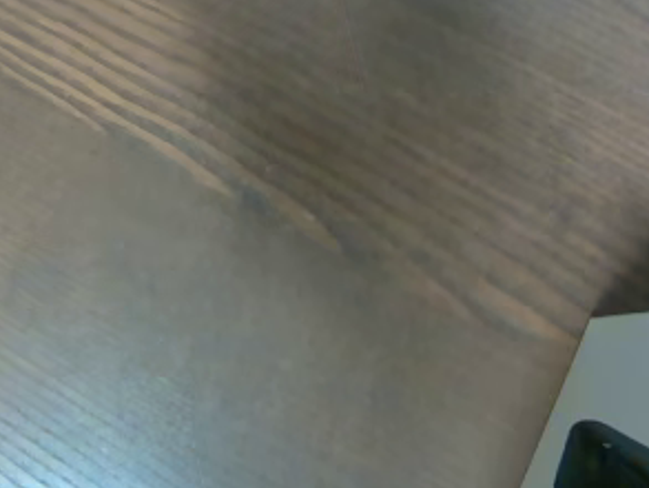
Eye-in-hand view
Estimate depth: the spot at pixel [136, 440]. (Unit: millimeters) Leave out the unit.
341
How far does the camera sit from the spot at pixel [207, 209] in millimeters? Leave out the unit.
365
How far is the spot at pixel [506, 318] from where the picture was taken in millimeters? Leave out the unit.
385
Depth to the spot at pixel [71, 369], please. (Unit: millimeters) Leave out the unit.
341
